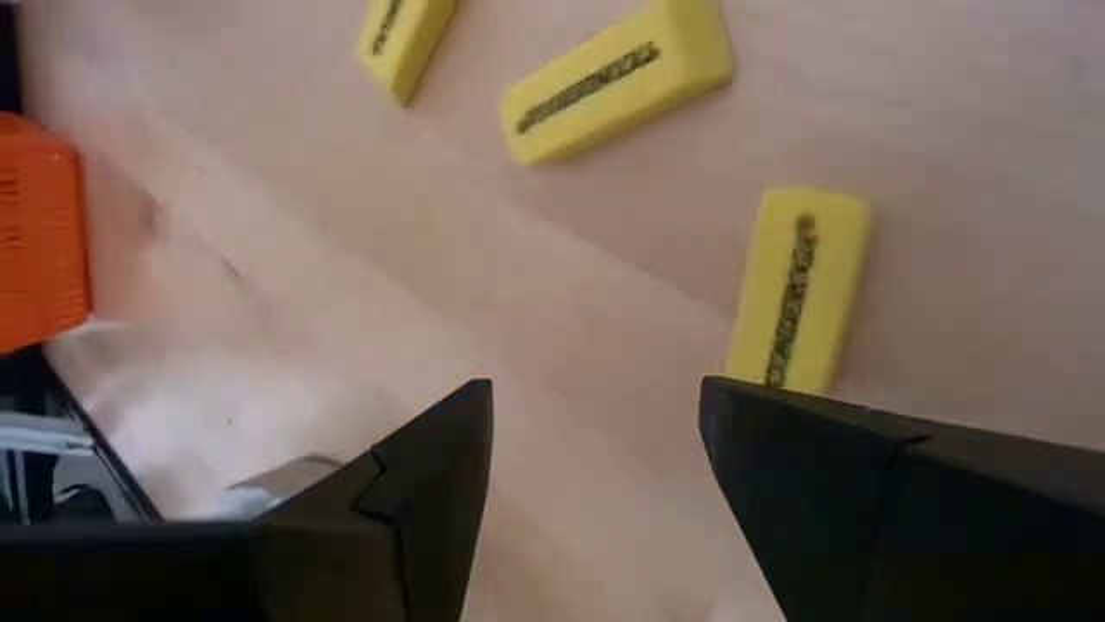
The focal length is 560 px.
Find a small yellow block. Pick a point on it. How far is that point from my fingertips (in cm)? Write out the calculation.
Where the fingertips would meet: pixel (604, 403), depth ≈ 10.9 cm
Small yellow block: pixel (658, 59), depth ≈ 12.5 cm
Forward = object depth - fingertip depth = 12.5 - 10.9 = 1.6 cm
Right of the fingertips ≈ 1.4 cm
Down from the fingertips ≈ -7.4 cm
Straight-line distance = √(forward² + right² + down²) = √(1.6² + 1.4² + (-7.4)²) = 7.7 cm
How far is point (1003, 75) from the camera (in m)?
0.099
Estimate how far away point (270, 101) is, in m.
0.227
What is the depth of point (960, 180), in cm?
10.5
